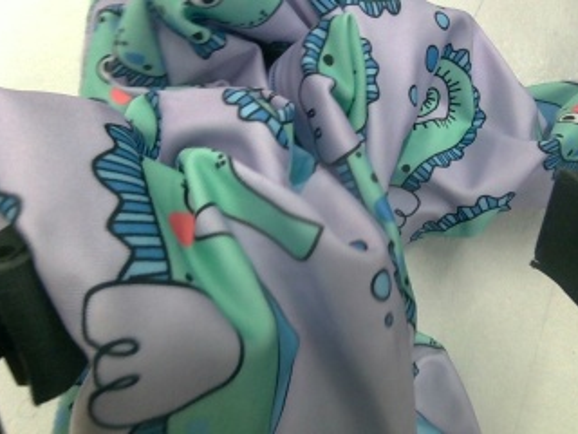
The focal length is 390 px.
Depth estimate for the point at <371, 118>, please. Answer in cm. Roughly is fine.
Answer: approx. 11 centimetres
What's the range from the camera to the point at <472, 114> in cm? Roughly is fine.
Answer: approx. 14 centimetres
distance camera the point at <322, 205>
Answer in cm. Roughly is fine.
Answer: approx. 8 centimetres
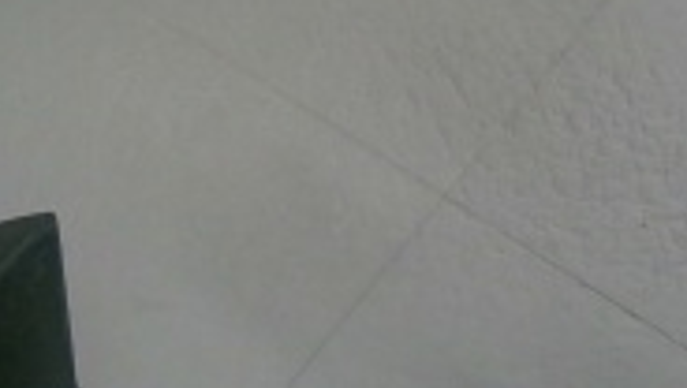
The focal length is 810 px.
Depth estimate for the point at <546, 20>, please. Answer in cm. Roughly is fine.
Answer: approx. 20 centimetres
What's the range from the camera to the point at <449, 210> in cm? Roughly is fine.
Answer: approx. 19 centimetres
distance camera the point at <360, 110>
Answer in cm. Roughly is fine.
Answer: approx. 20 centimetres
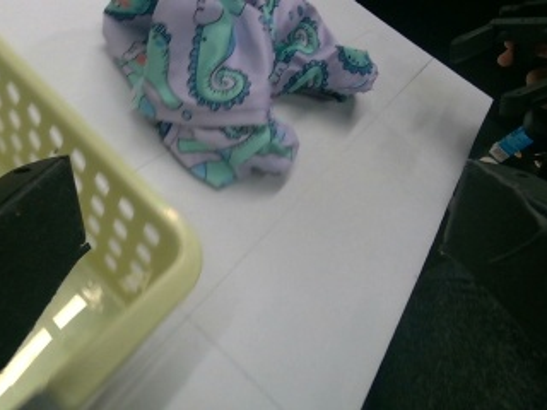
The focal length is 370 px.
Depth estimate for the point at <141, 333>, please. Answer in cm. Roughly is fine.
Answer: approx. 11 centimetres
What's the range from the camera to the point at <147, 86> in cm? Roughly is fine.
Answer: approx. 23 centimetres
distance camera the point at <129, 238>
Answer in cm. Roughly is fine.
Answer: approx. 15 centimetres
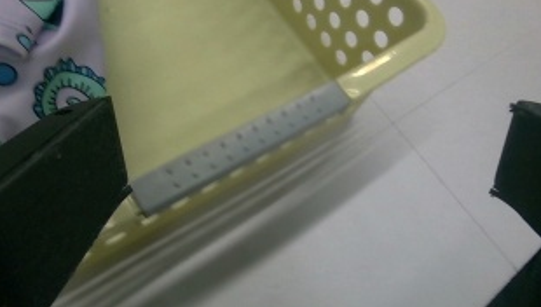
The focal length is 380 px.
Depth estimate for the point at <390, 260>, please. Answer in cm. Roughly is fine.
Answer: approx. 20 centimetres
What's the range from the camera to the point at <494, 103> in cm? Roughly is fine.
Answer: approx. 25 centimetres
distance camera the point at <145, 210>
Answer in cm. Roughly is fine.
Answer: approx. 11 centimetres
